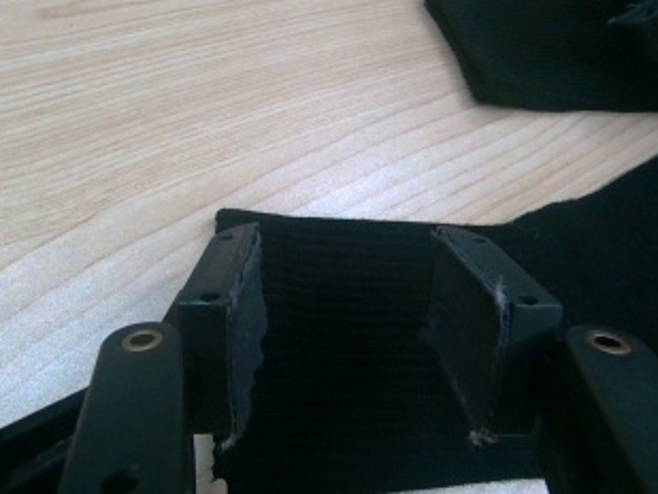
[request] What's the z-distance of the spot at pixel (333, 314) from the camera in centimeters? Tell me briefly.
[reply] About 10.8 centimetres from the camera.
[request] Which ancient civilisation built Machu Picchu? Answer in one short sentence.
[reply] Machu Picchu was built by the Inca in the fifteenth century.
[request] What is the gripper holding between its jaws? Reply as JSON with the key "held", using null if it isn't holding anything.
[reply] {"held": null}
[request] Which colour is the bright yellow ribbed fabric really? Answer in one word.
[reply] Black
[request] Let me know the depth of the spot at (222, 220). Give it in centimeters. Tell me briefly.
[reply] About 13.7 centimetres from the camera.
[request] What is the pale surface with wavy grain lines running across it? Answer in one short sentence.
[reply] It is a wooden or wood-effect tabletop.
